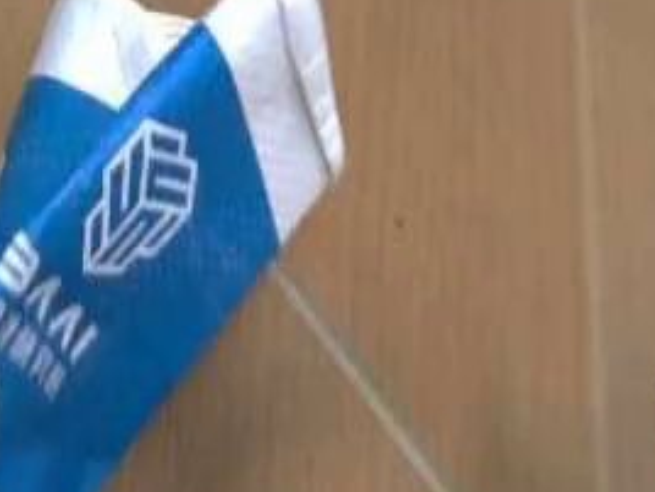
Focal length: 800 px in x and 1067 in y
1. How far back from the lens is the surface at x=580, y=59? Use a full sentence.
In camera coordinates, the surface at x=580, y=59 has a depth of 24.4 cm.
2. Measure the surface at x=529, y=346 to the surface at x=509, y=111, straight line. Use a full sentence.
Measured in 3D, the distance from the surface at x=529, y=346 to the surface at x=509, y=111 is 5.4 cm.
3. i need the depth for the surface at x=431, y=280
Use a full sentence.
The surface at x=431, y=280 appears at a camera distance of 22.3 cm.
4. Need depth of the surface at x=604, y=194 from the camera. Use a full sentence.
The camera is separated from the surface at x=604, y=194 by 23.0 cm.
